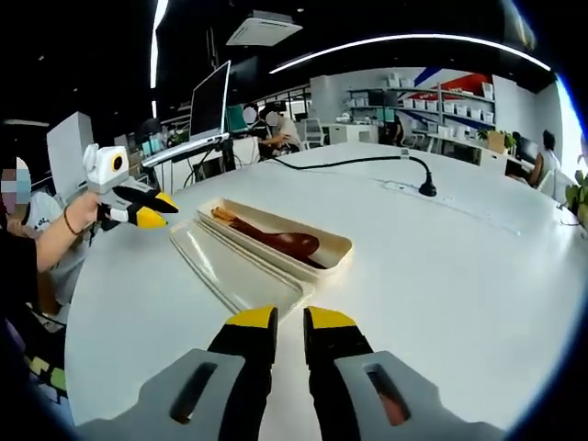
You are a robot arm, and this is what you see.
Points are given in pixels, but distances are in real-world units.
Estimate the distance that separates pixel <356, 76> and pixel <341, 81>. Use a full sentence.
The real-world distance between pixel <356, 76> and pixel <341, 81> is approximately 0.461 meters.
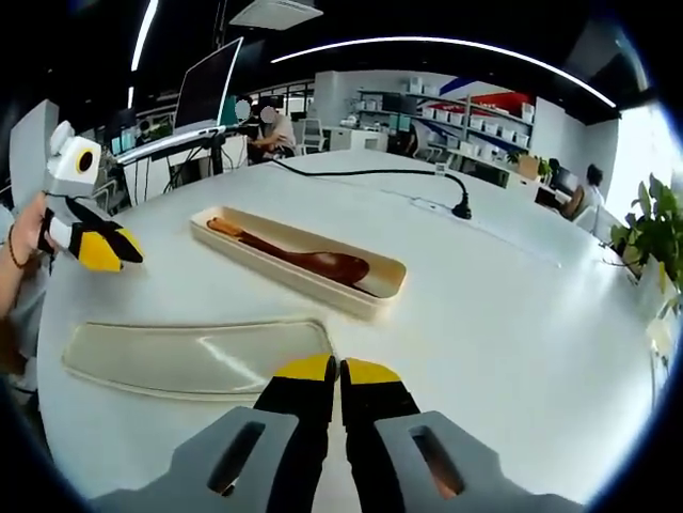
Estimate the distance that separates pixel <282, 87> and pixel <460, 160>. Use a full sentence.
The real-world distance between pixel <282, 87> and pixel <460, 160> is approximately 4.582 meters.
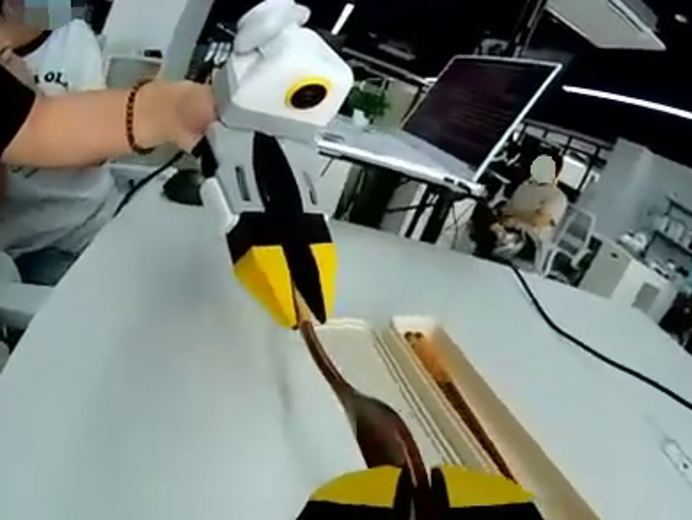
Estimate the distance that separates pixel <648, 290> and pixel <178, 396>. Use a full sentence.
The real-world distance between pixel <648, 290> and pixel <178, 396> is approximately 3.725 meters.
